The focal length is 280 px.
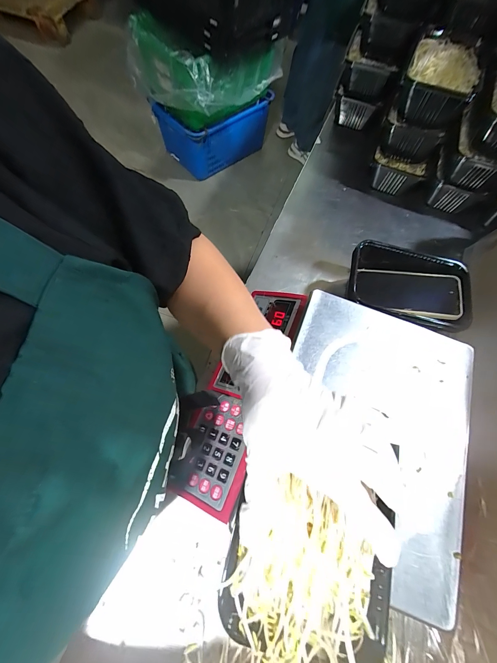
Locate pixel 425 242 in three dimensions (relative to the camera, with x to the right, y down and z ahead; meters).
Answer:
(0.359, -0.180, 0.563)

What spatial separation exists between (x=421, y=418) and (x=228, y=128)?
175.3 cm

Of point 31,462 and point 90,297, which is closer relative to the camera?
point 31,462

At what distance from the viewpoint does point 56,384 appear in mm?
157

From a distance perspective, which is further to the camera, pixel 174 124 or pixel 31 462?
pixel 174 124

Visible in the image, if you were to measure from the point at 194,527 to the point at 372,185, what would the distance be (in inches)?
27.62

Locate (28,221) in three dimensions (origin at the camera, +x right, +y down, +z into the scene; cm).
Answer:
(-11.8, -5.9, 14.8)

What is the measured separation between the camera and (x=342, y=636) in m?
0.19

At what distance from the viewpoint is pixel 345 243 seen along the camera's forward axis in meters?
0.55

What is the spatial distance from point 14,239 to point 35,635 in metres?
0.22

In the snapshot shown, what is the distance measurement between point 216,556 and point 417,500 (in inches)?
9.70

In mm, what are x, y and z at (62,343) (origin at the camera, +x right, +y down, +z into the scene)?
(-106, 7, 158)

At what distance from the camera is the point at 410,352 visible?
35.4cm

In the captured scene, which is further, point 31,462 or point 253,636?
point 253,636

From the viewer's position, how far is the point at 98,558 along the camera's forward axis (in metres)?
0.18

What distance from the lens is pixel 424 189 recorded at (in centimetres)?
55.8

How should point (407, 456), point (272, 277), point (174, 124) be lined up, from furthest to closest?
point (174, 124)
point (272, 277)
point (407, 456)

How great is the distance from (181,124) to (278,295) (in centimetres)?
151.0

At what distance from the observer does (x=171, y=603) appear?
0.33 metres

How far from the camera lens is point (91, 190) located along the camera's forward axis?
18.0 cm

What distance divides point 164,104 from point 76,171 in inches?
63.96

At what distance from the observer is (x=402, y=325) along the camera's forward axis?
36.6 centimetres

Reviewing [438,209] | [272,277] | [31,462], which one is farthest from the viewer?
[438,209]
